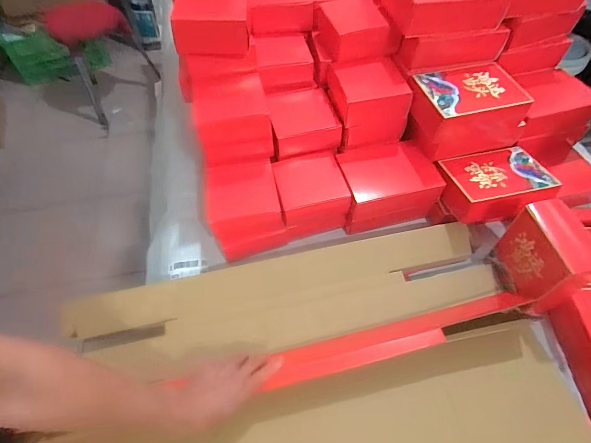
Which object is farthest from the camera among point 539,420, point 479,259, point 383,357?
point 479,259

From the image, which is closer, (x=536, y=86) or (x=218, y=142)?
(x=218, y=142)

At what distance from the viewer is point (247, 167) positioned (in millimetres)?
695

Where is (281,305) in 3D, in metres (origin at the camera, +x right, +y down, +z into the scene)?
(-0.023, 0.144, 0.620)

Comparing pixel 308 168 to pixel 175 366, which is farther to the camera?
pixel 308 168

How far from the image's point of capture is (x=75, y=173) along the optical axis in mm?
1985

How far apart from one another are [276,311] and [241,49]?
1.468 ft

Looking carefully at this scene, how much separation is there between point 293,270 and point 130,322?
0.935ft

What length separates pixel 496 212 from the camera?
627mm

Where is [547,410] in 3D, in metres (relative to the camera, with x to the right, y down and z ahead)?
(0.388, 0.292, 0.558)

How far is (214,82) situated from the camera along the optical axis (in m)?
0.678

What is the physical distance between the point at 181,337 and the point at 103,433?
15.9 centimetres

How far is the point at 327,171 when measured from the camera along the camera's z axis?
2.244 feet

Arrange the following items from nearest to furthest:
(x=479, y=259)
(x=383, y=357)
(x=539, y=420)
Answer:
(x=383, y=357), (x=539, y=420), (x=479, y=259)

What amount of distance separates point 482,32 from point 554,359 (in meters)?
0.575

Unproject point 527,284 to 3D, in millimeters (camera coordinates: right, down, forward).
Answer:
(368, 99, 574)

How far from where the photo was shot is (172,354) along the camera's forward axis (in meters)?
0.573

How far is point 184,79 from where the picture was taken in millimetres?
670

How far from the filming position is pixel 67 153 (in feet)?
6.666

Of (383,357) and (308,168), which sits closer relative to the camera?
(383,357)

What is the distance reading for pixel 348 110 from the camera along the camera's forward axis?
2.142 ft

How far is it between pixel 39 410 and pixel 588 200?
955mm

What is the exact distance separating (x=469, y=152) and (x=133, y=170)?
5.758 ft
